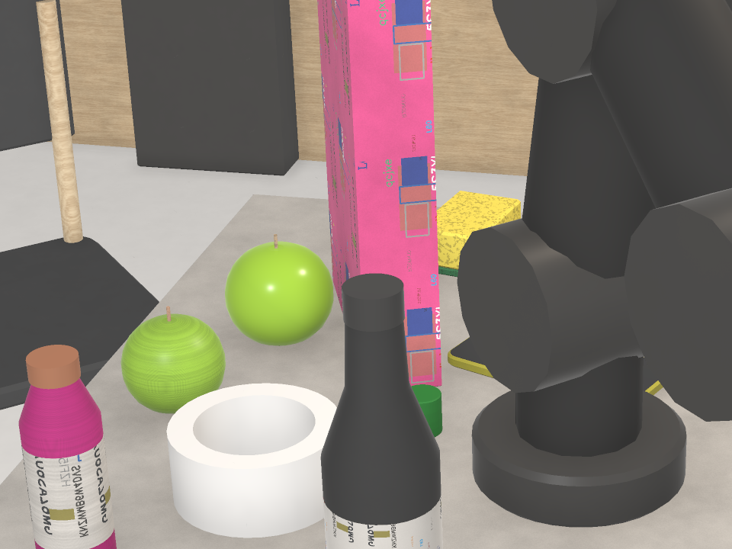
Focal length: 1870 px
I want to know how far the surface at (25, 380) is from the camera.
2.33 m.
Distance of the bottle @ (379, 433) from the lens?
0.91 m.
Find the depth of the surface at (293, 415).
1.19 m.
